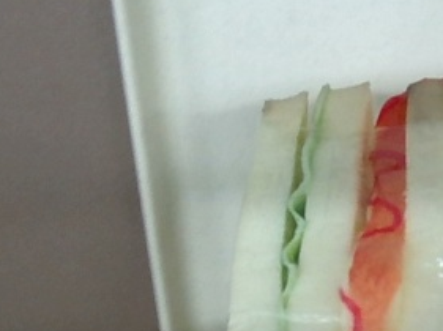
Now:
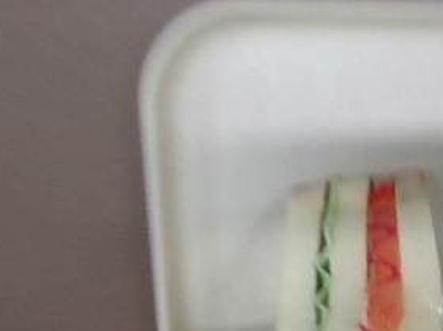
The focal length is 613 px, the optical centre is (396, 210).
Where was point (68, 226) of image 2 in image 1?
[34, 120]
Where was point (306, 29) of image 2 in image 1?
out of view
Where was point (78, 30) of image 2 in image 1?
out of view
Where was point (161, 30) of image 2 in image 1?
out of view
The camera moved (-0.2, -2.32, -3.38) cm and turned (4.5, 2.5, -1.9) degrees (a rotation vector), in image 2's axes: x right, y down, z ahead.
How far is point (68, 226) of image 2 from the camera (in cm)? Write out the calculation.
In image 1: (34, 120)
Lens distortion: small
Corrected for the turn = (34, 120) rotated by (-4.5, -2.5, 1.9) degrees = (3, 154)
Shift in y = 154 - 226 = -72 px
Pixels from centre = 154 - 210 = -56 px
Depth = (focal length · move down - pixels from centre · move ahead) / shift = (613 · (-2.32) - (-56) · (-3.38)) / (-72) = (-1422.16 - 189.28) / (-72) = -1611.44 / (-72) = 22.4 cm
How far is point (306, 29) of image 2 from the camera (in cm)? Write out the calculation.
In image 1: out of view, so can't triangulate
Depth by eye ≈ 20.7 cm
